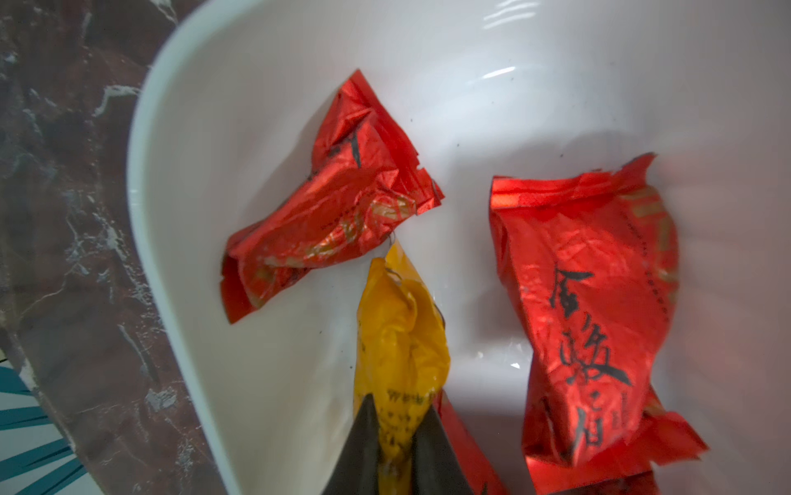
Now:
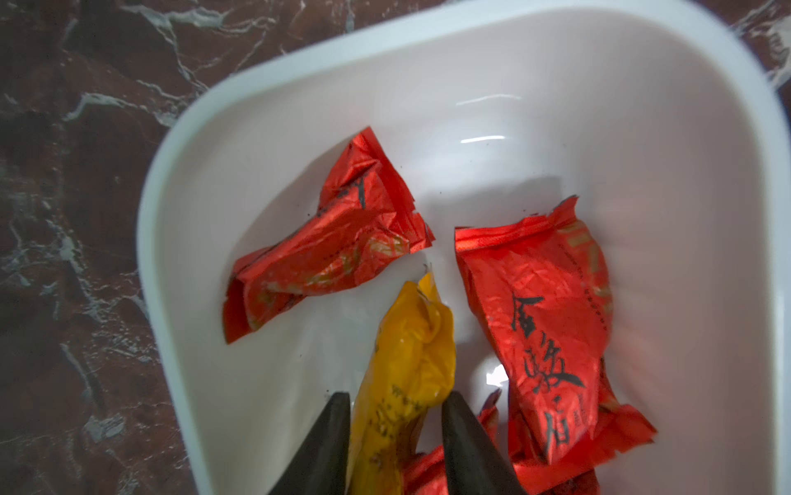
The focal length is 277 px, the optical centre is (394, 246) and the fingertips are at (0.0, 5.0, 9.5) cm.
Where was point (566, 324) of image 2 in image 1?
[618, 309]
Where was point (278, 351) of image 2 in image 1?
[298, 325]
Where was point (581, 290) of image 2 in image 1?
[642, 271]
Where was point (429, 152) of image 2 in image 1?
[443, 95]
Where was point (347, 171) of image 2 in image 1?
[338, 126]
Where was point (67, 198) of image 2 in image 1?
[106, 191]
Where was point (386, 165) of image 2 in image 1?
[382, 114]
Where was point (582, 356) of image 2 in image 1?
[633, 349]
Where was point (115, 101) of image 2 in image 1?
[132, 90]
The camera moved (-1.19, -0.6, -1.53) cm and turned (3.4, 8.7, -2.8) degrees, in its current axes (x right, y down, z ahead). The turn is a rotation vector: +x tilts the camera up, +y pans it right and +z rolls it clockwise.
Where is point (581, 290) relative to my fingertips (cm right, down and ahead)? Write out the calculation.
Match in image 1: (642, 271)
Lens distortion: small, but non-square pixels can throw off triangulation
Depth by eye ≈ 10.0 cm
Right of the camera = (x − centre x) × depth ÷ focal length = (581 − 394) × 10.0 ÷ 277 = 6.8 cm
Down from the camera = (y − centre y) × depth ÷ focal length = (290 − 246) × 10.0 ÷ 277 = 1.6 cm
From the fingertips = (right, down, depth) − fingertips = (6.8, 1.6, 10.0) − (0.0, 5.0, 9.5) = (6.8, -3.4, 0.5) cm
Between the fingers? no
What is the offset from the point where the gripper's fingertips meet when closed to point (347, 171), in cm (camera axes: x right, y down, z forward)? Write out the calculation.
Match in image 1: (338, 126)
Lens distortion: small
Corrected for the turn = (338, 126) rotated by (-3.4, -8.7, 2.8) degrees = (300, 137)
Disparity in x = 300 − 347 = -47 px
Pixels from centre = 300 − 394 = -94 px
Depth = (focal length × move right − pixels from centre × move ahead) ÷ disparity = (277 × (-1.19) − (-94) × (-1.53)) ÷ (-47) = (-329.63 − 143.82) ÷ (-47) = -473.45 ÷ (-47) = 10.1 cm
Right of the camera ≈ -1.7 cm
Down from the camera ≈ -2.5 cm
From the fingertips = (right, down, depth) − fingertips = (-1.7, -2.5, 10.1) − (0.0, 5.0, 9.5) = (-1.7, -7.5, 0.6) cm
Between the fingers? no
